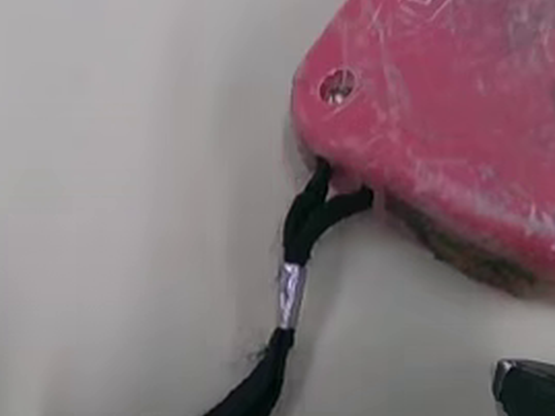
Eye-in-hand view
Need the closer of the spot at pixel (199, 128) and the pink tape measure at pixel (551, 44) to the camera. The pink tape measure at pixel (551, 44).
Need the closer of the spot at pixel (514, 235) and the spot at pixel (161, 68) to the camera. The spot at pixel (514, 235).
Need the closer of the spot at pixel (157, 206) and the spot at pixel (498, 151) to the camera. The spot at pixel (498, 151).
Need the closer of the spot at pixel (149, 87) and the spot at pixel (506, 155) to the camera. The spot at pixel (506, 155).
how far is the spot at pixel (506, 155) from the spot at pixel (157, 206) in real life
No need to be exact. 52 mm.
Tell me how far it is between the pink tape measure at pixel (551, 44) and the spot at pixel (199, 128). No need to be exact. 53 mm.
